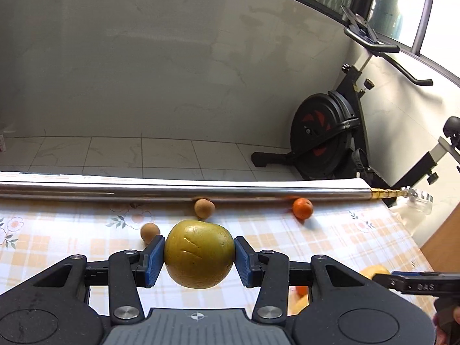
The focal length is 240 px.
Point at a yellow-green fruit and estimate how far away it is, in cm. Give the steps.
Position in the image: (199, 250)
Edge pixels: (164, 248), (233, 262)
Size in pixels = √((233 − 164)² + (262 − 248)²) = 70 px
Physical size ≈ 4.0 cm
Distance = focal length × physical size ÷ size in pixels = 240 × 4.0 ÷ 70 = 13.7 cm
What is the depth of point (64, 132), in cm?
121.7
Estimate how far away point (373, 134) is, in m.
1.069
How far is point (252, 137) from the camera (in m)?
1.517
